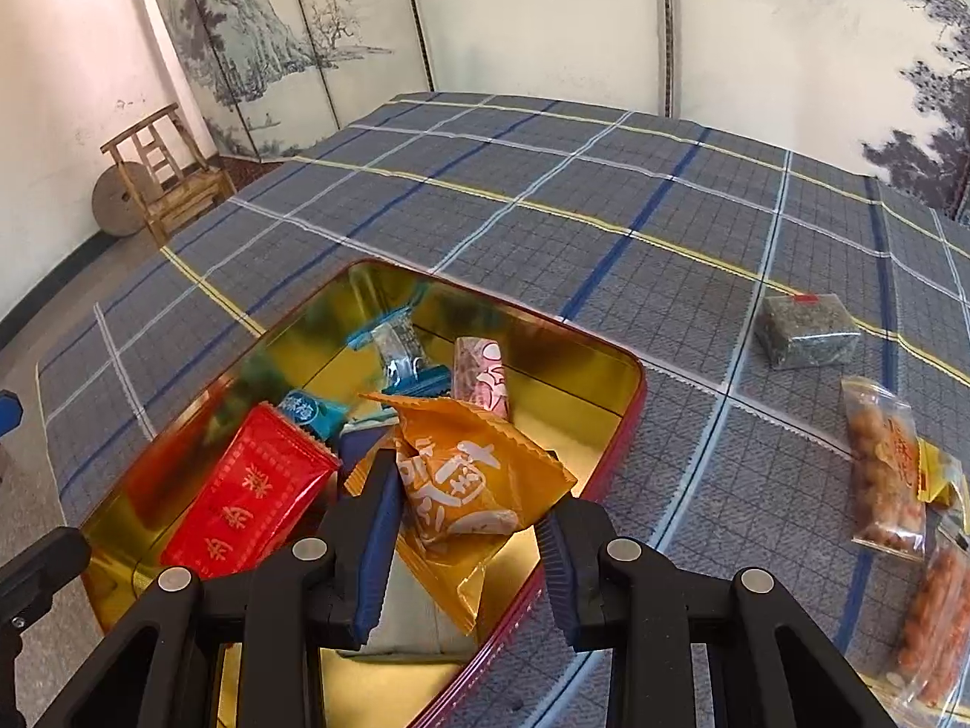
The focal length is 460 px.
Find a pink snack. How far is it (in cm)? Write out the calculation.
Location: (481, 372)
Edges: (452, 378), (505, 378)
Span in the image = 505 - 452 = 53 px
True span ≈ 2.4 cm
Depth = focal length × true span / span in the image = 460 × 2.4 / 53 = 20.8 cm
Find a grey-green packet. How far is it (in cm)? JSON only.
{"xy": [807, 327], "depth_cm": 19.8}
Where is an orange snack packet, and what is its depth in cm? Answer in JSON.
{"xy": [470, 480], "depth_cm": 10.2}
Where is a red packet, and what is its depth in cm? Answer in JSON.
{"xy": [247, 495], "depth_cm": 18.6}
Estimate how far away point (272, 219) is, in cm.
43.6
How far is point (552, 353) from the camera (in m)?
0.215
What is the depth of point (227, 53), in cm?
119.8
